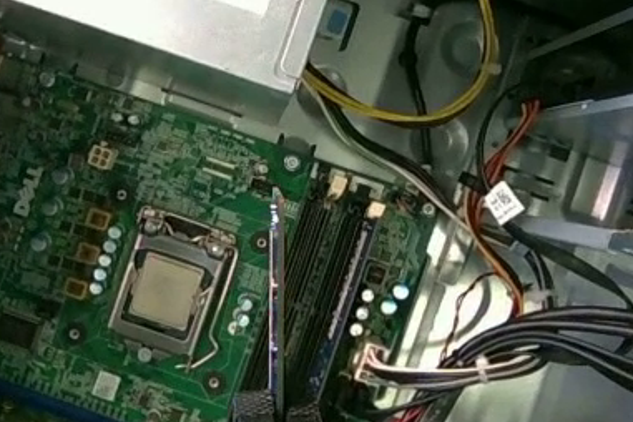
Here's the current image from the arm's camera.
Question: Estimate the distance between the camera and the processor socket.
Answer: Along the camera's viewing axis, the processor socket is 32.8 centimetres out.

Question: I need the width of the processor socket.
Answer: The width across the processor socket works out to 4.9 centimetres.

